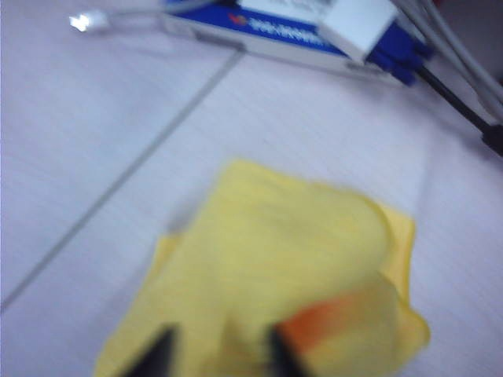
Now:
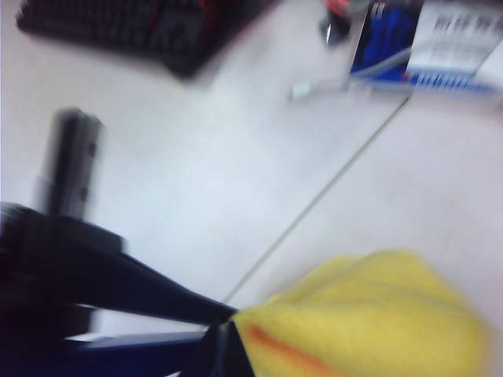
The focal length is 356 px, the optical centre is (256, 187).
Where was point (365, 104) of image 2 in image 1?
[188, 56]
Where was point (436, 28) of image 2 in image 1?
out of view
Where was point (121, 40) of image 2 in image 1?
out of view
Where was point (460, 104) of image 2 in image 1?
[301, 69]
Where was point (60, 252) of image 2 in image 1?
moved
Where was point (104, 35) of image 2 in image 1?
out of view
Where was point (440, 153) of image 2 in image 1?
[276, 130]
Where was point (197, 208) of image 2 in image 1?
out of view
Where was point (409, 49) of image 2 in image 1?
out of view
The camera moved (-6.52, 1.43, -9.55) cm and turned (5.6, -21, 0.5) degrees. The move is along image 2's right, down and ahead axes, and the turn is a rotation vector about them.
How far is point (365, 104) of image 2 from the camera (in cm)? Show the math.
Match in image 1: (188, 56)
Lens distortion: small
With the camera's turn undone = (188, 56) rotated by (-5.6, 21, -0.5) degrees = (319, 95)
Disparity in x = 319 − 365 = -46 px
Pixels from centre = 319 − 256 = 63 px
Depth = (focal length × move right − pixels from centre × move ahead) ÷ disparity = (356 × (-6.52) − 63 × (-9.55)) ÷ (-46) = (-2321.12 − (-601.65)) ÷ (-46) = -1719.47 ÷ (-46) = 37.4 cm
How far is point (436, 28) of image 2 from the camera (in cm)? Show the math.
Match in image 1: out of view, so can't triangulate
Depth by eye ≈ 35.6 cm
